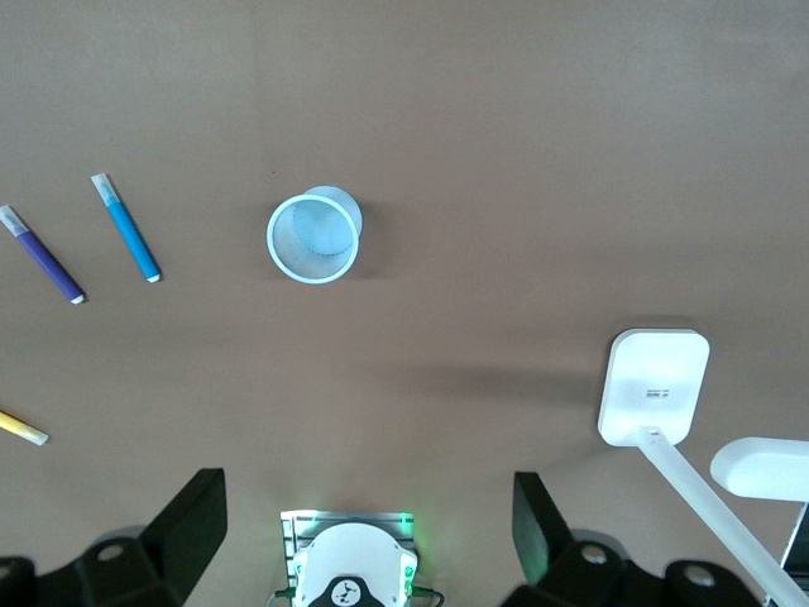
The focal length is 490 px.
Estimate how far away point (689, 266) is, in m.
0.59
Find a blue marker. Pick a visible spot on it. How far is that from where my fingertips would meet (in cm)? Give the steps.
Where the fingertips would meet: pixel (375, 483), depth ≈ 16.4 cm
Blue marker: pixel (103, 183), depth ≈ 55.3 cm
Forward = object depth - fingertip depth = 55.3 - 16.4 = 38.9 cm
Right of the fingertips ≈ -33.6 cm
Down from the fingertips ≈ -19.8 cm
Straight-line distance = √(forward² + right² + down²) = √(38.9² + (-33.6)² + (-19.8)²) = 55.1 cm
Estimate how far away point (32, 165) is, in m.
0.55
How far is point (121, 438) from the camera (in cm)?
68.2
